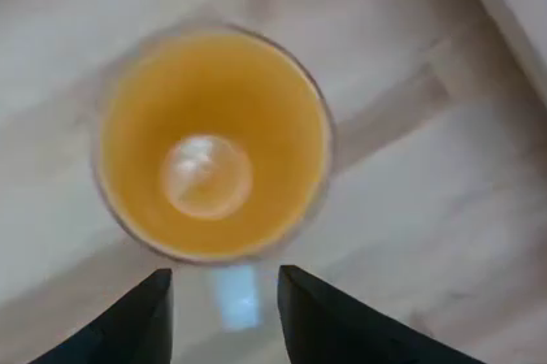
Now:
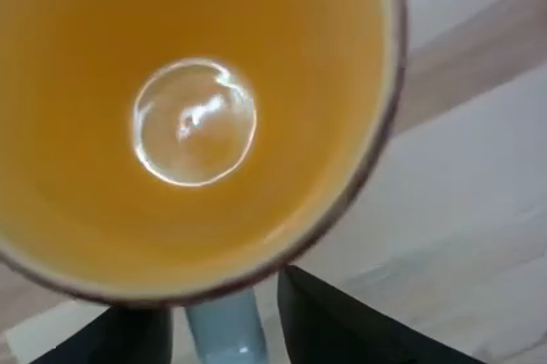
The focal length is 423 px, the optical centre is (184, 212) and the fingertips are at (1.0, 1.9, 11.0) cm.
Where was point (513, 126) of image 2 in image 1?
[411, 165]
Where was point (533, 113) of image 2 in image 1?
[421, 156]
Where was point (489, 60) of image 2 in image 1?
[389, 124]
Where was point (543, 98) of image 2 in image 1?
[426, 147]
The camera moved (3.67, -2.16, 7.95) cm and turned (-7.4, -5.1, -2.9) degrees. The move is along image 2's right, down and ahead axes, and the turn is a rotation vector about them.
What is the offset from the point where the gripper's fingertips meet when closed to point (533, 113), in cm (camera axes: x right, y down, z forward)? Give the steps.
In image 1: (421, 156)
Lens distortion: small
Without the rotation = (421, 156) rotated by (7.4, 5.1, 2.9) degrees = (484, 108)
Shift in x = 484 - 533 = -49 px
Pixels from centre = 484 - 184 = 300 px
Depth = (focal length · move right - pixels from centre · move ahead) / shift = (423 · 3.67 - 300 · 7.95) / (-49) = (1552.41 - 2385) / (-49) = -832.59 / (-49) = 17.0 cm
Right of the camera ≈ 14.2 cm
Down from the camera ≈ -4.0 cm
From the fingertips = (right, down, depth) - fingertips = (14.2, -4.0, 17.0) - (1.0, 1.9, 11.0) = (13.2, -5.9, 6.0) cm
Between the fingers? no
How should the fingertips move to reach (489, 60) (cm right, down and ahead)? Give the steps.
In image 1: (389, 124)
Lens distortion: small
Without the rotation = (389, 124) rotated by (7.4, 5.1, 2.9) degrees = (452, 72)
Shift in x = 452 - 489 = -37 px
Pixels from centre = 452 - 184 = 268 px
Depth = (focal length · move right - pixels from centre · move ahead) / shift = (423 · 3.67 - 268 · 7.95) / (-37) = (1552.41 - 2130.6) / (-37) = -578.19 / (-37) = 15.6 cm
Right of the camera ≈ 11.4 cm
Down from the camera ≈ -5.7 cm
From the fingertips = (right, down, depth) - fingertips = (11.4, -5.7, 15.6) - (1.0, 1.9, 11.0) = (10.4, -7.6, 4.6) cm
Between the fingers? no
